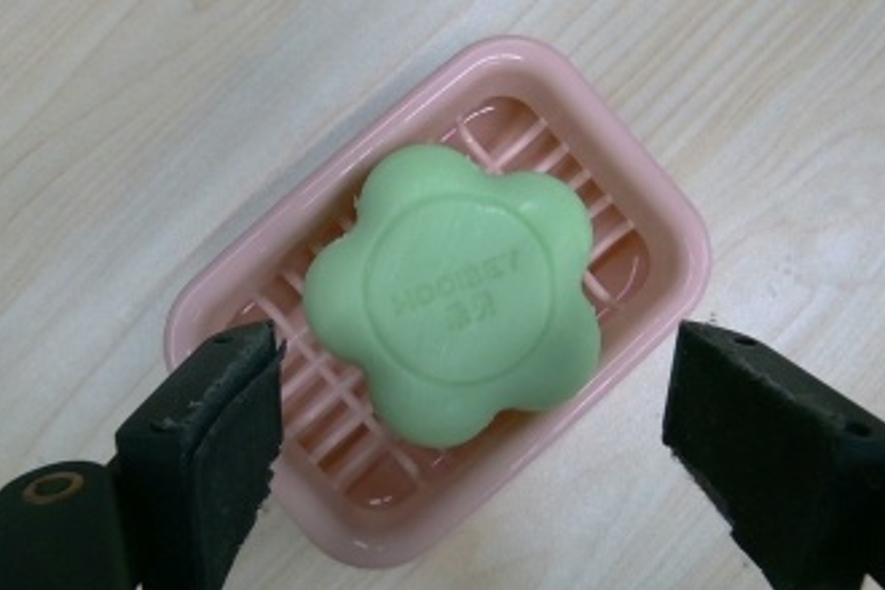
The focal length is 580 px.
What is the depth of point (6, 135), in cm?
16.5
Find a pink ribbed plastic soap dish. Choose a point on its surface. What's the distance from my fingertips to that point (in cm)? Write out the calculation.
Where the fingertips would meet: pixel (473, 360), depth: about 11.4 cm
Pink ribbed plastic soap dish: pixel (661, 229), depth: about 14.3 cm
Ahead = object depth - fingertip depth = 14.3 - 11.4 = 2.9 cm
Right of the fingertips: about 4.9 cm
Down from the fingertips: about -3.0 cm
Straight-line distance = sqrt(ahead^2 + right^2 + down^2) = sqrt(2.9^2 + 4.9^2 + (-3.0)^2) = 6.4 cm
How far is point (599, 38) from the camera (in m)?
0.172
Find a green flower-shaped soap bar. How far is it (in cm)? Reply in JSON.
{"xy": [454, 290], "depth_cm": 11.7}
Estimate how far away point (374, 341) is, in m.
0.117
